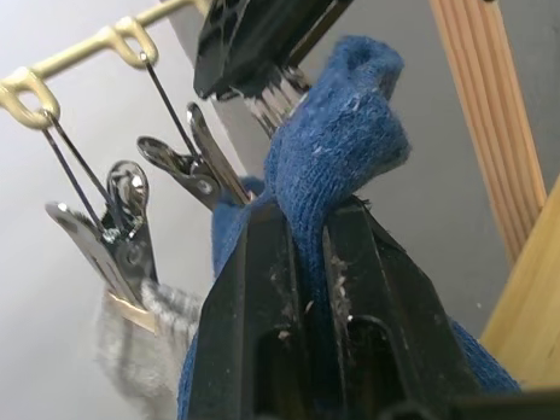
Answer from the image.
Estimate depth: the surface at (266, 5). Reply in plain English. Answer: Measured from the camera, the surface at (266, 5) is 0.123 m away.
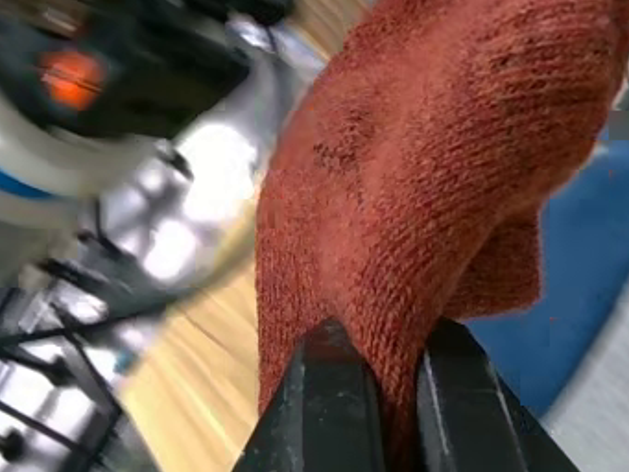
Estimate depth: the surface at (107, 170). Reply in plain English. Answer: Measured from the camera, the surface at (107, 170) is 0.195 m away.
